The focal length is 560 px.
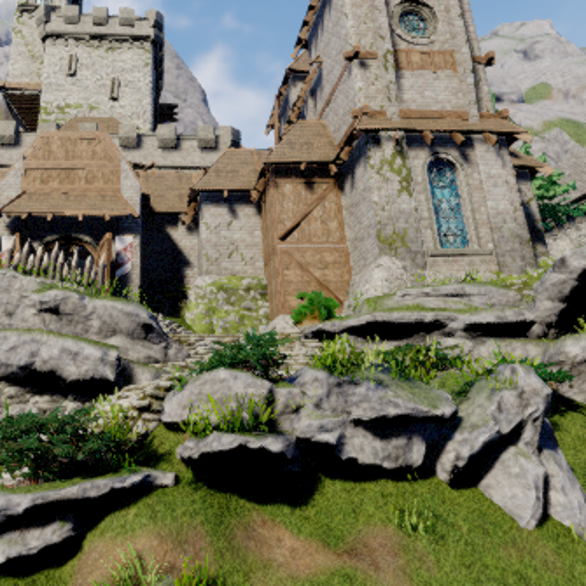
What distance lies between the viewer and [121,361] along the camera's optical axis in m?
15.9

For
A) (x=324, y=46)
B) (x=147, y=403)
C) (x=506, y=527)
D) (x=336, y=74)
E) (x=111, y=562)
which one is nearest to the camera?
(x=111, y=562)

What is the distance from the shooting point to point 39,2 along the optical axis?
2007 inches

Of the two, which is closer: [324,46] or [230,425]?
[230,425]

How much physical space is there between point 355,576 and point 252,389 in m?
3.20

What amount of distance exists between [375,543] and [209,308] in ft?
50.8

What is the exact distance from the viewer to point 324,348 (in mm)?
12185

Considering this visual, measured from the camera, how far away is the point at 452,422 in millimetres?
11720

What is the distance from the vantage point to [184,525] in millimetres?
9274

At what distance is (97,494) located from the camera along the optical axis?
8955 millimetres

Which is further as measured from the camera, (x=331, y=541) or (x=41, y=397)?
(x=41, y=397)

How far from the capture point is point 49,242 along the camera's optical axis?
2395 cm

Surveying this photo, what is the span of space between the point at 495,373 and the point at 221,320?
1440cm

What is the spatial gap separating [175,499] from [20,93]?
4999 cm

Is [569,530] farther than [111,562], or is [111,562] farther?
[569,530]

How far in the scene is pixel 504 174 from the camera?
22.4 m

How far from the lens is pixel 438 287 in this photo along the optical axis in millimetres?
18843

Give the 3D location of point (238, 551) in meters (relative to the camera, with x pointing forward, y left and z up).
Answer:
(9.30, 0.90, -3.98)

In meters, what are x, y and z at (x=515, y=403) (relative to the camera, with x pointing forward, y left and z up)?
(11.60, -4.18, -2.01)

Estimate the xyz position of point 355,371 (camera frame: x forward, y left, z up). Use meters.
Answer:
(11.57, -1.19, -1.48)

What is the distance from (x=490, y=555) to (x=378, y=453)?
2.28 m

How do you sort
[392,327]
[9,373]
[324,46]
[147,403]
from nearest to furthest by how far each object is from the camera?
[147,403] < [9,373] < [392,327] < [324,46]

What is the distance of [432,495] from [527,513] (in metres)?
1.53
